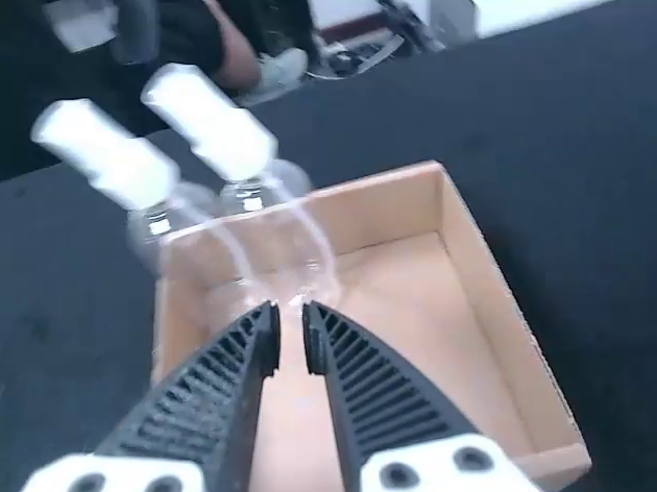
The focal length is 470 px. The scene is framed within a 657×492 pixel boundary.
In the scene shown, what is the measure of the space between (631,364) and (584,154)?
0.146 metres

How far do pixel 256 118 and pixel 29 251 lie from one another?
0.703 feet

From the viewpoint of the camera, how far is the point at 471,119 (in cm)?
36.3

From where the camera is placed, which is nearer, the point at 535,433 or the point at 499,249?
the point at 535,433

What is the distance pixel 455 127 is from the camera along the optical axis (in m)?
0.361

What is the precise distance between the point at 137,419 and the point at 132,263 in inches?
11.43

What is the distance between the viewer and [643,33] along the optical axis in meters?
0.383

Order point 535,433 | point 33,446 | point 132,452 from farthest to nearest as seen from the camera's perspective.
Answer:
point 33,446 → point 535,433 → point 132,452

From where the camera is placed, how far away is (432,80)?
15.59 inches

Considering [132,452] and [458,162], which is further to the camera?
[458,162]

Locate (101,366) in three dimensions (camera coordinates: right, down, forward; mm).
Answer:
(-150, 79, 312)

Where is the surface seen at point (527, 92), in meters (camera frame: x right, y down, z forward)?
(0.153, -0.119, 0.367)

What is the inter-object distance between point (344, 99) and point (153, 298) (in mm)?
224

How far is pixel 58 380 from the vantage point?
31.2 cm

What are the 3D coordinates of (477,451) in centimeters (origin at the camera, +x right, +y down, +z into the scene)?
(2.4, 3.4, 7.8)

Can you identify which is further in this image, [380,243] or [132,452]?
[380,243]

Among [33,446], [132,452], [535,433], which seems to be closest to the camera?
[132,452]

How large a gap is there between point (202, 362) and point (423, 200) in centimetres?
20.5

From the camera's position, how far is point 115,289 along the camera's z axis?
343 millimetres

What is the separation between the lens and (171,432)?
84 mm

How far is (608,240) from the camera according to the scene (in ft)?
0.928

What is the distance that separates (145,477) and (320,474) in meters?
0.188

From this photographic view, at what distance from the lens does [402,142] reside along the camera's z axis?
0.363m
